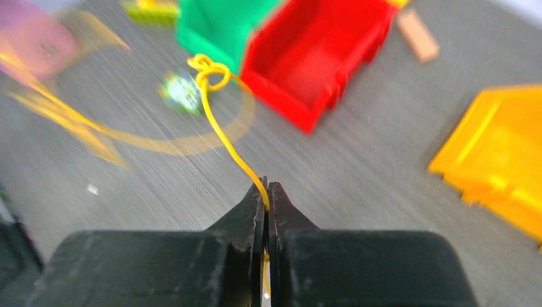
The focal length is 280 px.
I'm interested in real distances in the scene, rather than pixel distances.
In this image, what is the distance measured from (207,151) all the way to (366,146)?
21.2 centimetres

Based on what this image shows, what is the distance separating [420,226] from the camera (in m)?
0.321

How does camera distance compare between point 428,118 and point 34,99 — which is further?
point 34,99

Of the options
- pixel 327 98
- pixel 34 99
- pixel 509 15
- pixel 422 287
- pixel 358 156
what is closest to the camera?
pixel 422 287

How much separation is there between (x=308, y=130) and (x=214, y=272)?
0.310 metres

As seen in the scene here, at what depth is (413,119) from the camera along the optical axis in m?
0.358

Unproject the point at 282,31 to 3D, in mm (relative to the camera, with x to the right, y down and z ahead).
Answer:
(12, -160, 359)

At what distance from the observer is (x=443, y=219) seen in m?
0.320

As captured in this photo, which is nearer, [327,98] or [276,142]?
[327,98]

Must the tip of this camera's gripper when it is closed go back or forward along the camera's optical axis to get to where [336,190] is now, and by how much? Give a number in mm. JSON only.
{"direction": "forward", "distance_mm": 195}

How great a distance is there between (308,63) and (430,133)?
18.9cm

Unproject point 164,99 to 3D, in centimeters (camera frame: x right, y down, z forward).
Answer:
(-15.4, -7.8, 39.1)

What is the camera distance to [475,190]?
0.286m

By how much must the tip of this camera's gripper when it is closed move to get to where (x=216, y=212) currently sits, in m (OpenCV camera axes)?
(-0.068, 0.058, 0.205)

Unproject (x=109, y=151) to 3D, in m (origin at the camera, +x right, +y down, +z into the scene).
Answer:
(-0.236, -0.005, 0.398)

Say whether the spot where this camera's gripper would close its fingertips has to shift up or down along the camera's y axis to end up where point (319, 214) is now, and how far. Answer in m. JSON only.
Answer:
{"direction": "down", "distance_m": 0.057}

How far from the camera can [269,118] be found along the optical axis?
38.3 centimetres

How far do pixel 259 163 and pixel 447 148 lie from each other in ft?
0.734

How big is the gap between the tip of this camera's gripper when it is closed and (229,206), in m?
0.217

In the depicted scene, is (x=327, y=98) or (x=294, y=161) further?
(x=294, y=161)

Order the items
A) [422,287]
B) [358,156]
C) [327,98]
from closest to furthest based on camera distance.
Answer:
[422,287]
[327,98]
[358,156]

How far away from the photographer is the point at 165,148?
15.29 inches

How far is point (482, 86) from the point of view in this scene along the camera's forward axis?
0.359 metres

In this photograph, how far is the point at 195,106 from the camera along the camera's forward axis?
38.1 centimetres

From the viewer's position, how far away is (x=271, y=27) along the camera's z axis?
1.101ft

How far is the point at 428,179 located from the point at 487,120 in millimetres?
89

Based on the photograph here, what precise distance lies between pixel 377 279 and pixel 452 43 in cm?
45.6
